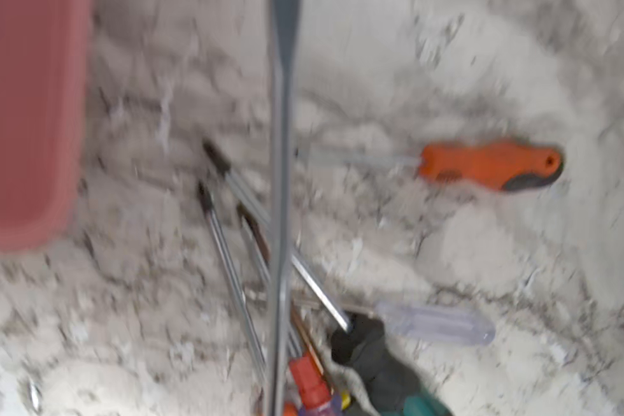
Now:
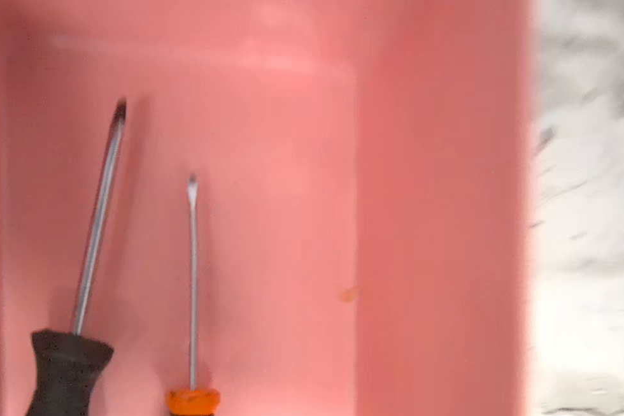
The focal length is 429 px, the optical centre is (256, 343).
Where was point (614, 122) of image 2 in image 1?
out of view
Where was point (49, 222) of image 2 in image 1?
out of view
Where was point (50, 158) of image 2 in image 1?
out of view
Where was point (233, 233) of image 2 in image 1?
out of view
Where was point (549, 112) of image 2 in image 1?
out of view
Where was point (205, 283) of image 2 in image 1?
out of view
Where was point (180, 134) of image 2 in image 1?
out of view
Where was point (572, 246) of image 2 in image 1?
out of view
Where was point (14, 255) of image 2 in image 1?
out of view
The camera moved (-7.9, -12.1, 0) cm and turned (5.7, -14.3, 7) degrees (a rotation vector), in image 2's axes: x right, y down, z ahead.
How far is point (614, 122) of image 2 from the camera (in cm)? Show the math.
Match in image 1: out of view, so can't triangulate
Depth ≈ 19.6 cm
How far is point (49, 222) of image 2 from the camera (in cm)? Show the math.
Match in image 1: out of view, so can't triangulate
Depth ≈ 15.7 cm
